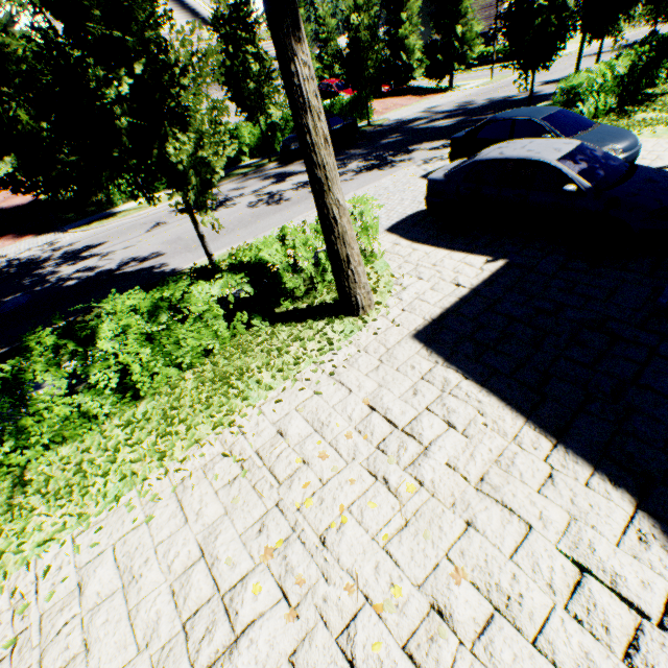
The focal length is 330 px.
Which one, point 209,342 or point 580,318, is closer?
point 580,318

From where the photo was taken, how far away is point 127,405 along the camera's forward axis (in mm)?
5312

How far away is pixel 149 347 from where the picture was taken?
213 inches

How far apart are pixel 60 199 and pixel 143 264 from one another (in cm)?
1580

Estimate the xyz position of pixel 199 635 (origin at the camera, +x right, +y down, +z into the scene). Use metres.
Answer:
(-1.19, 2.66, 2.95)

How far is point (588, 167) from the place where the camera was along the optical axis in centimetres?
610

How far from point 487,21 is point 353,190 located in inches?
2026

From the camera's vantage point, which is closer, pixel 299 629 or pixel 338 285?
pixel 299 629

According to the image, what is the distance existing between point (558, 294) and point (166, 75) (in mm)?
8353

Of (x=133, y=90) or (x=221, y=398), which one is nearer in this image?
(x=221, y=398)

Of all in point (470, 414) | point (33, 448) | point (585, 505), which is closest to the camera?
point (585, 505)

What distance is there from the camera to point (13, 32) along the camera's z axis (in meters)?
14.9

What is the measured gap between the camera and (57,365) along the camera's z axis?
15.0ft

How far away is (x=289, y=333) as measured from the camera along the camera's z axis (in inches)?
240

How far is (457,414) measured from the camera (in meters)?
4.18

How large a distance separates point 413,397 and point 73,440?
16.8 feet

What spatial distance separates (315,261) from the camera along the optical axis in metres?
8.12

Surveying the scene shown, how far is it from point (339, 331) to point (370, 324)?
55 cm

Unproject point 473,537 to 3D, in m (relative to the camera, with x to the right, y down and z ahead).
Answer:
(1.31, 1.90, 3.13)

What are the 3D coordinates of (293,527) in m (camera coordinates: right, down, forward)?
(-0.42, 2.03, 3.51)

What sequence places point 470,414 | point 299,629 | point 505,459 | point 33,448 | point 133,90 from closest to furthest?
point 299,629 → point 505,459 → point 470,414 → point 33,448 → point 133,90

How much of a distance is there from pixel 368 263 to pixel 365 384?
364 centimetres

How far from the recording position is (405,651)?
2621 mm
